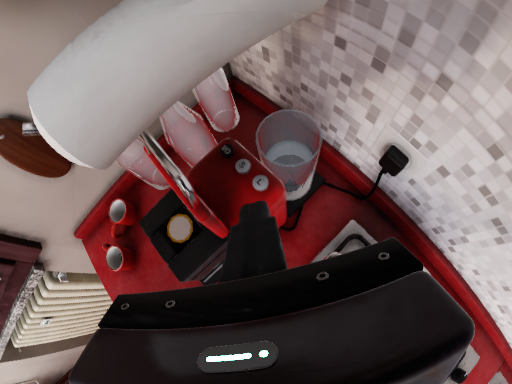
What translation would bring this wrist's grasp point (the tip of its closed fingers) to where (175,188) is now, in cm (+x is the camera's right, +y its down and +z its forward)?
(-6.5, -2.2, -0.8)

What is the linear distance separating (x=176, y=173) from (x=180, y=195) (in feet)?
0.114

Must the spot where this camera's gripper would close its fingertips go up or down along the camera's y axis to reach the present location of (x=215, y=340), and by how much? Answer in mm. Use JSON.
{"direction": "down", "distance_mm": 18}

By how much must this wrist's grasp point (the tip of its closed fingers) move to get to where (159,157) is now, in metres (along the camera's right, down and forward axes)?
(-0.068, -0.043, -0.035)

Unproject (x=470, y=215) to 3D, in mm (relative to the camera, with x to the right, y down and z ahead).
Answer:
(305, 33, 225)

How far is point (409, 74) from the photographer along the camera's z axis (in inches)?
7.17

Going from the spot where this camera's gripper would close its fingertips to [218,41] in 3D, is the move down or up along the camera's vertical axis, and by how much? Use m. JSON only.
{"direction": "up", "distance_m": 0.103}

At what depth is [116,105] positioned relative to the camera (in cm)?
9.4

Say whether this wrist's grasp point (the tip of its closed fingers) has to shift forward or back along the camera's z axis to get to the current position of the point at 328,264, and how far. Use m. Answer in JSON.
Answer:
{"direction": "back", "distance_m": 0.116}

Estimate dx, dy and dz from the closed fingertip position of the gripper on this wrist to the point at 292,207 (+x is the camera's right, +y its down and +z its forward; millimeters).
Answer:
(71, 11, 261)

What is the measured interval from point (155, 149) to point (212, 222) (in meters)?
0.072

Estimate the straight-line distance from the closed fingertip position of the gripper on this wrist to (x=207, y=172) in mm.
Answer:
119

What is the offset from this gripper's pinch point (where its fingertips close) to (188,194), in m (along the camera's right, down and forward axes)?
(-0.045, -0.018, -0.036)

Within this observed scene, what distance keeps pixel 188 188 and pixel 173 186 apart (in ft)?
0.126

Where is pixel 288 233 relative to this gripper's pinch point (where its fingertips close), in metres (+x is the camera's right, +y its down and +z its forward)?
(0.063, 0.062, 0.259)

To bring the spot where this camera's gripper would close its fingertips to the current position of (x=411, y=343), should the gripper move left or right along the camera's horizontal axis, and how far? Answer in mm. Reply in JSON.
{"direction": "right", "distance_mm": 31}

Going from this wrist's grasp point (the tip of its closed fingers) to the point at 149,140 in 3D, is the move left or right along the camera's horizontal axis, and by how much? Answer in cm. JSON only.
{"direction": "left", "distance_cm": 8.0}

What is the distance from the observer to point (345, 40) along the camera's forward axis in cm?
21.5

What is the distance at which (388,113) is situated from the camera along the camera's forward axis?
0.252m

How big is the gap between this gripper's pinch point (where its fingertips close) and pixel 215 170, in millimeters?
114
